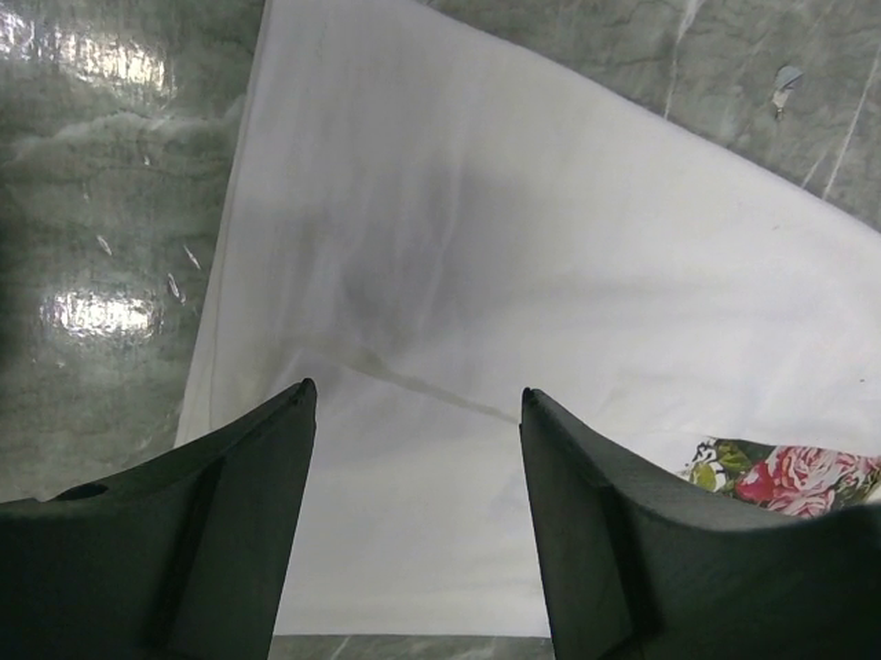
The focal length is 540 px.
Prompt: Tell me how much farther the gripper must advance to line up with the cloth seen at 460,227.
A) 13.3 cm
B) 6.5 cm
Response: B) 6.5 cm

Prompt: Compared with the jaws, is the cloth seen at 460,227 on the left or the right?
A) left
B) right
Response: B) right

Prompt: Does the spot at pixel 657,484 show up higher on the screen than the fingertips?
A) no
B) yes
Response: A) no

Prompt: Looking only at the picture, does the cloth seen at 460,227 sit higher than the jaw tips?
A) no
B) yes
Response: B) yes

